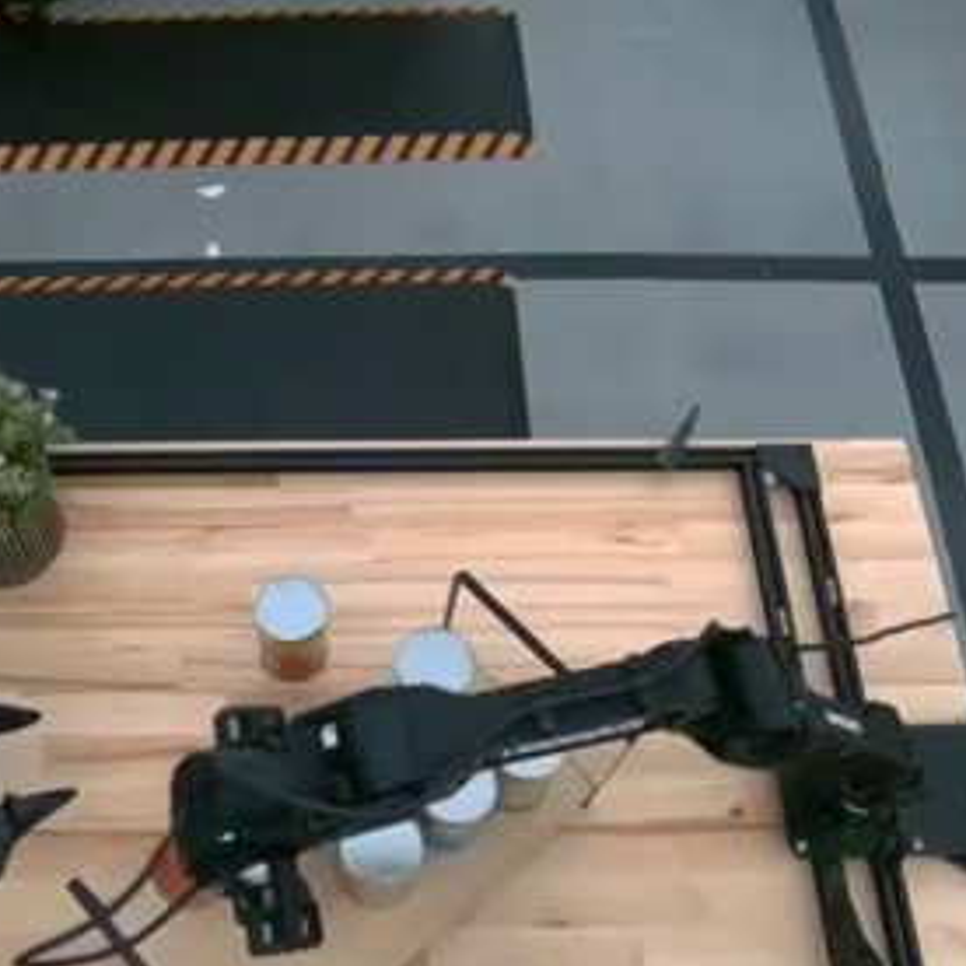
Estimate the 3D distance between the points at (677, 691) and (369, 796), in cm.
19.6
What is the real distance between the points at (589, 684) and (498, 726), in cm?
6.2
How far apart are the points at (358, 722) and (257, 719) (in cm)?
17.0
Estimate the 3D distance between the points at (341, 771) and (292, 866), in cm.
12.7
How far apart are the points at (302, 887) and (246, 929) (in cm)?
5.3
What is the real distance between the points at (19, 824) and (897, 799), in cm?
70.2
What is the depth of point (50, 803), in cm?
88.2
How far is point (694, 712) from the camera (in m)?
0.666
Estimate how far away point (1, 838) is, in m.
0.820
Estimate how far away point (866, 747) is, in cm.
85.1
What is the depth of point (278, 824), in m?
0.691
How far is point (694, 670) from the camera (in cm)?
67.6
